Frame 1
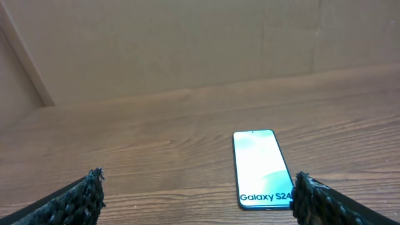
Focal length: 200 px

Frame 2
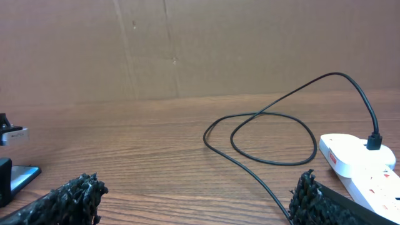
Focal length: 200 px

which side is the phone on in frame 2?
Left
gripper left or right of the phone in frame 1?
Left
